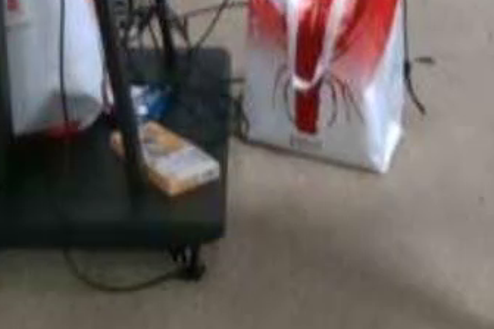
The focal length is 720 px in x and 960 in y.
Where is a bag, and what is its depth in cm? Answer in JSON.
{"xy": [324, 80], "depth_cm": 132.4}
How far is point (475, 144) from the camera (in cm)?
144.6
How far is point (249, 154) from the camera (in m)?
1.40
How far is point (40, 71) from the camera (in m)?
1.15
